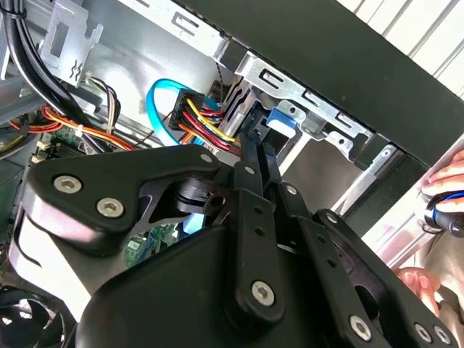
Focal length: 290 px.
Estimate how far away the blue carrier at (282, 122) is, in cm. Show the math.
Physical span ≈ 1.6 cm
Opposite edges: (269, 115), (294, 129)
Span in the image = √((294 − 269)² + (129 − 115)²) = 29 px
Depth = focal length × physical span ÷ span in the image = 290 × 1.6 ÷ 29 = 16.0 cm
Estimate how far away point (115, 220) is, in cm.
6.9
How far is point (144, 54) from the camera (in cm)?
28.5
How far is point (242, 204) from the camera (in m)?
0.09
